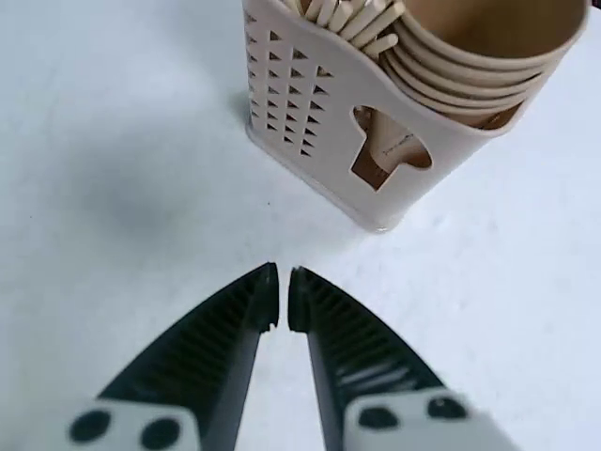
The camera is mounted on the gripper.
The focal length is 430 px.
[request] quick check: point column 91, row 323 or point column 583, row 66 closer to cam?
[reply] Point column 91, row 323
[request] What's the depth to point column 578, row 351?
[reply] 0.311 metres
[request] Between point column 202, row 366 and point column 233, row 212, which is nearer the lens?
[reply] Point column 202, row 366
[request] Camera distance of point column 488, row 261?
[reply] 0.326 metres
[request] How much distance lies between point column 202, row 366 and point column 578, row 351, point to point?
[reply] 0.322 metres
